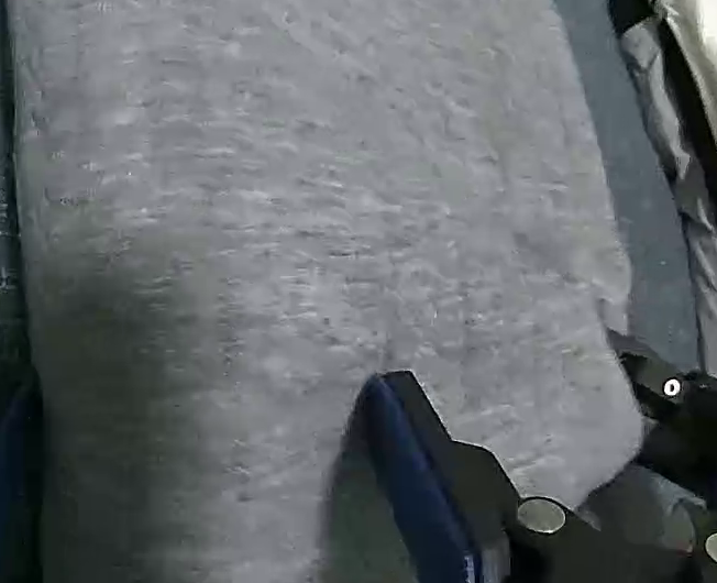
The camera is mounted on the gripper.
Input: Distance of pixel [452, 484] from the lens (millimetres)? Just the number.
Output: 95
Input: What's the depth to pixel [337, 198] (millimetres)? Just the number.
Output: 135
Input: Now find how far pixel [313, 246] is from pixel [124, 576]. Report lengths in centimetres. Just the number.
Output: 6.8
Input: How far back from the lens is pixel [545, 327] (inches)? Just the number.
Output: 7.4
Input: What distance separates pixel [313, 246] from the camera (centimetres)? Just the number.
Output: 12.7
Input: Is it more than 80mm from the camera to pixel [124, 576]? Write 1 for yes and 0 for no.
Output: 1
